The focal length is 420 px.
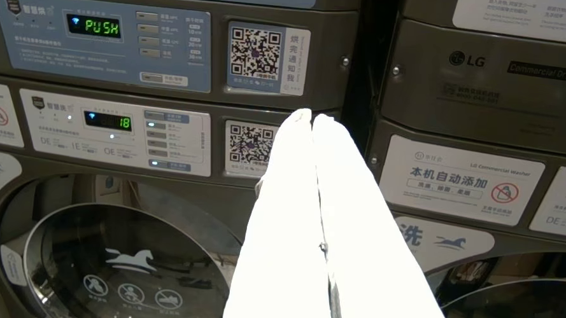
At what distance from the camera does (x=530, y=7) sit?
0.439 meters

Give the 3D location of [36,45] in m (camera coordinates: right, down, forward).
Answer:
(-0.320, -0.147, 0.535)

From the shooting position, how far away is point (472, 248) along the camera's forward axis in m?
0.620

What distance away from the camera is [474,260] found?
2.071 ft

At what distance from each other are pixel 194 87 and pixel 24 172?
1.116ft

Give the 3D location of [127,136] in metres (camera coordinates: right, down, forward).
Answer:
(-0.222, -0.032, 0.595)

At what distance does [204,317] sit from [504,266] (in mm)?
544

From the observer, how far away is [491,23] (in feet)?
1.489

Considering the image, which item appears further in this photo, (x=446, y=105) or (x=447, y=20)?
(x=446, y=105)

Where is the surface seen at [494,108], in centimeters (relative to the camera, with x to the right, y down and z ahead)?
(24.9, -6.0, 50.2)

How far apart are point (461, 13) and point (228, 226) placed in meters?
0.446

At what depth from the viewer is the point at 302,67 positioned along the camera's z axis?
1.713ft

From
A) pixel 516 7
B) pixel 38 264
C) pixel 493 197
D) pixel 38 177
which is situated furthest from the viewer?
pixel 38 264

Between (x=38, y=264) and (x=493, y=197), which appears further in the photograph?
(x=38, y=264)

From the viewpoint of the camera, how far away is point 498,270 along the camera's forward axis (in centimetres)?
64.2

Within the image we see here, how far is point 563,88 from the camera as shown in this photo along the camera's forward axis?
47.6cm

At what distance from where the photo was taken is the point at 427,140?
1.782ft

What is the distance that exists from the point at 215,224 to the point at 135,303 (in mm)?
291

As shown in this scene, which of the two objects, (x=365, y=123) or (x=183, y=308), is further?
(x=183, y=308)

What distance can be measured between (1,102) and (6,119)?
28 mm

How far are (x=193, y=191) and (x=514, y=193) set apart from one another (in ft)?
1.473

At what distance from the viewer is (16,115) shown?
603 mm

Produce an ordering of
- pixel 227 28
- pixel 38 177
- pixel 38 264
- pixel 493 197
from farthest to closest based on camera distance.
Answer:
pixel 38 264 > pixel 38 177 > pixel 493 197 > pixel 227 28
